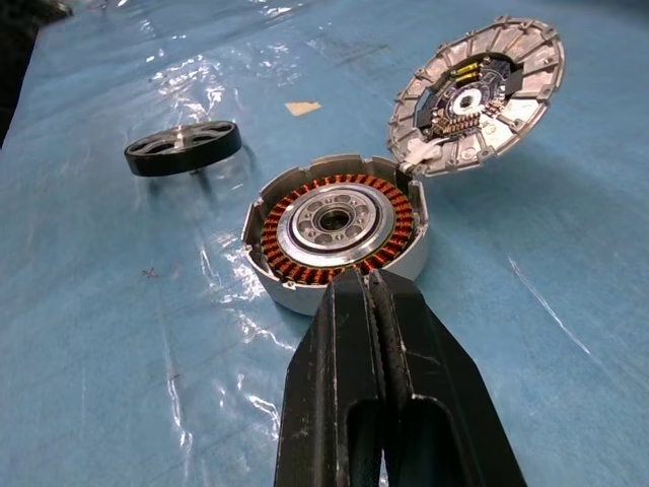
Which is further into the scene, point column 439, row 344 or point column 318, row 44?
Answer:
Point column 318, row 44
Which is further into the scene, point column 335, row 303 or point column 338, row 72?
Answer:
Point column 338, row 72
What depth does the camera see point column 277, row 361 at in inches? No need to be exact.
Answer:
7 in
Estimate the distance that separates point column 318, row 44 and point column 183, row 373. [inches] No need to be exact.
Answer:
14 in
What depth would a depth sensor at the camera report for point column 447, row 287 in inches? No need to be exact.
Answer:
7 in
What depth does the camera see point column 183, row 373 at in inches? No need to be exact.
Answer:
8 in
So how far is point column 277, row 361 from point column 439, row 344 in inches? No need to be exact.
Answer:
5 in
